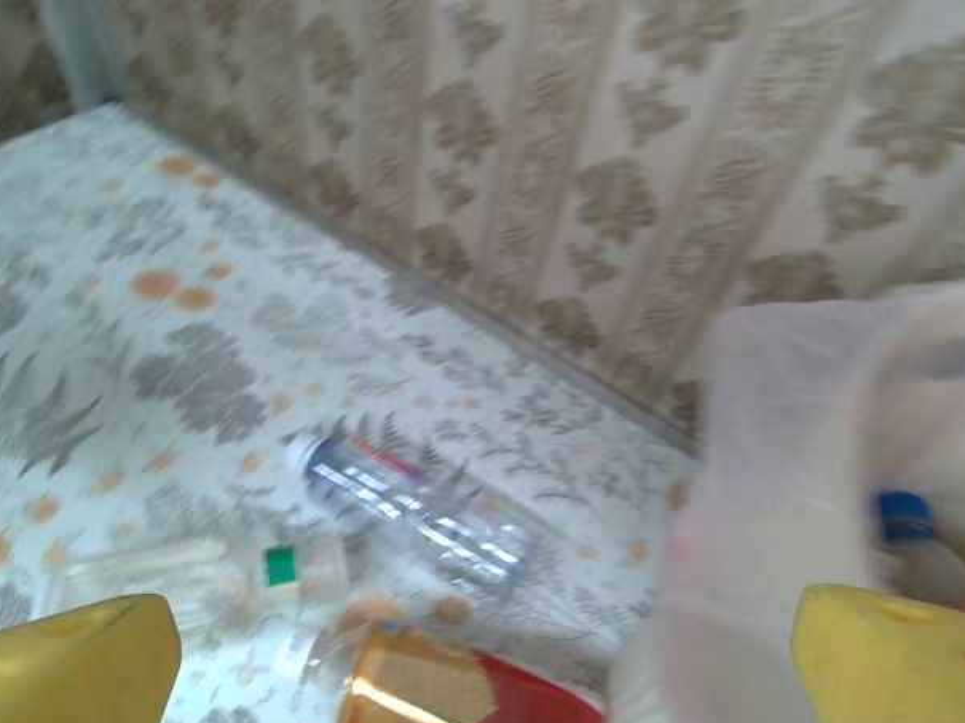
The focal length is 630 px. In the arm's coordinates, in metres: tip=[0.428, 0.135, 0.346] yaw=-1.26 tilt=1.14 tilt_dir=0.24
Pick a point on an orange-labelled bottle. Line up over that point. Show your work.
Orange-labelled bottle: pixel (464, 703)
Spot straight below the gripper: below the image
Gap right in the image ≈ 0.032 m
Gap up in the image ≈ 0.047 m
Image right, in the arm's axes = (cos(yaw), sin(yaw)) = (cos(-1.26), sin(-1.26)) = (0.306, -0.952)
Image up, in the arm's axes = (-sin(yaw), cos(yaw)) = (0.952, 0.306)
Move = gap right * image right + gap up * image up = 0.032 * (0.306, -0.952) + 0.047 * (0.952, 0.306) = (0.055, -0.016) m
Goal = tip + move = (0.428, 0.135) + (0.055, -0.016) = (0.483, 0.119) m
Distance to move = sqrt(0.055^2 + (-0.016)^2) = 0.057 m
Already lined up (within 0.02 m)? 0.057 >= 0.02, so no
